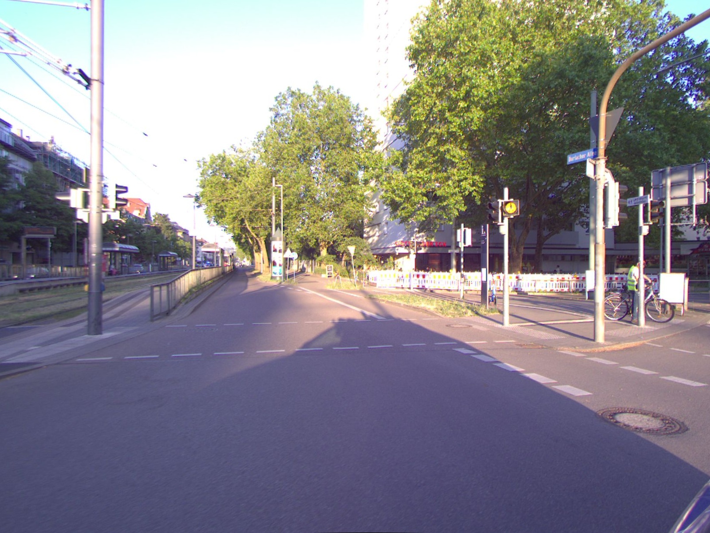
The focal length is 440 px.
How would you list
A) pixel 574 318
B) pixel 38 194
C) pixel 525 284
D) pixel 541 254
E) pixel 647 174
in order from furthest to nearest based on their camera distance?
pixel 38 194 > pixel 541 254 > pixel 525 284 > pixel 647 174 > pixel 574 318

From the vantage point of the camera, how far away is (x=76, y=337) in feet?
30.2

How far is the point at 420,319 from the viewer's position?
40.9 feet

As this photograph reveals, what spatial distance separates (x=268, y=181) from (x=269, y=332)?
50.3m

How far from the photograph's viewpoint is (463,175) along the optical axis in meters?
25.5

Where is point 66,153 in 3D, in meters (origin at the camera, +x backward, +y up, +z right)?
(-69.00, 16.74, -44.24)

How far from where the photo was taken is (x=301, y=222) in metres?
59.7

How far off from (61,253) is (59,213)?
47.8ft

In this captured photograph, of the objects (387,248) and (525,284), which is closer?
(525,284)

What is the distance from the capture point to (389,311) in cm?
1468

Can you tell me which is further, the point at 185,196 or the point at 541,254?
the point at 541,254

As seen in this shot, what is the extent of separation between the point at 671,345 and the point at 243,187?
50.4 metres

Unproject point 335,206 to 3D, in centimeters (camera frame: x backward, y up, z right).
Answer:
(-4983, 651, -213)

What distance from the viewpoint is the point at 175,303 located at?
14722 mm

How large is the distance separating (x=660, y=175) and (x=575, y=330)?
23.5ft

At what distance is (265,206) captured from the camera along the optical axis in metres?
58.2

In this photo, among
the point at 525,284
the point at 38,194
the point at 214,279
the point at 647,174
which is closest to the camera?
the point at 647,174

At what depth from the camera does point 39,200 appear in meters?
51.3

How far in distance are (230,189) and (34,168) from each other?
22.1m

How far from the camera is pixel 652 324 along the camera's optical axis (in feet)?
36.3

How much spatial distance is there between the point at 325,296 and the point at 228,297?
4661 mm

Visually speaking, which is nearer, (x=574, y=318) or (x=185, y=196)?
(x=574, y=318)

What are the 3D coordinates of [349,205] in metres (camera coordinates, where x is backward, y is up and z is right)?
(-49.61, 6.60, -0.62)
